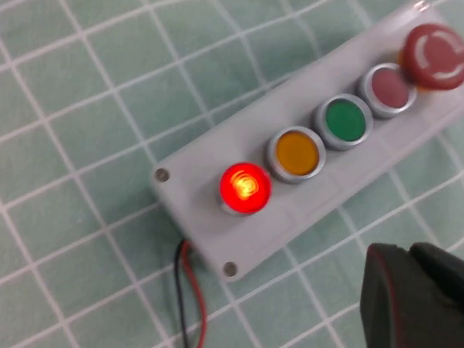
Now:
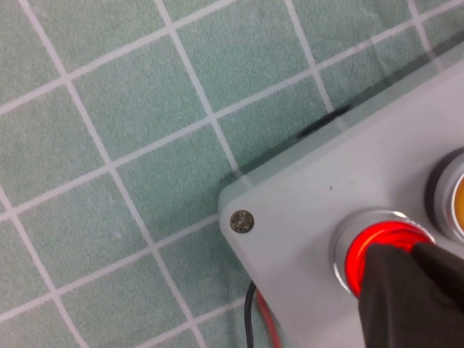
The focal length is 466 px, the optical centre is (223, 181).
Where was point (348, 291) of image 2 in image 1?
[227, 208]
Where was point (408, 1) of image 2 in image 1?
[255, 76]
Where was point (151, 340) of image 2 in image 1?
[103, 297]
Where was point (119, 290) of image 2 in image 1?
[80, 261]
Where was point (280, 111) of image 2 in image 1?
[186, 138]
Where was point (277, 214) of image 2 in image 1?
[186, 169]
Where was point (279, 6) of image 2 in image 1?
[181, 77]
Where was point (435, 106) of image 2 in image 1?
[262, 113]
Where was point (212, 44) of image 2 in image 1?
[141, 98]
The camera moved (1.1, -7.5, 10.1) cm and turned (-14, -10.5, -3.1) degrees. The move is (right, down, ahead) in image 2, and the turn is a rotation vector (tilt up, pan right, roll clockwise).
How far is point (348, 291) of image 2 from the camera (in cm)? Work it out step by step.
Match in image 1: (227, 208)
Lens distortion: small
Corrected for the turn = (227, 208) rotated by (14, 10.5, 3.1) degrees = (316, 95)
Parallax in y = 95 - 291 = -196 px
Pixels from centre = 95 - 181 = -86 px
Depth = (focal length * move down - pixels from centre * move ahead) / parallax = (466 * (-7.5) - (-86) * 10.1) / (-196) = (-3495 - (-868.6)) / (-196) = -2626.4 / (-196) = 13.4 cm
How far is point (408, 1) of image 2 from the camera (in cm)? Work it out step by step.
Match in image 1: (255, 76)
Lens distortion: small
Corrected for the turn = (255, 76) rotated by (14, 10.5, 3.1) degrees = (360, -55)
Parallax in y = -55 - 1 = -56 px
Pixels from centre = -55 - 181 = -236 px
Depth = (focal length * move down - pixels from centre * move ahead) / parallax = (466 * (-7.5) - (-236) * 10.1) / (-56) = (-3495 - (-2383.6)) / (-56) = -1111.4 / (-56) = 19.8 cm
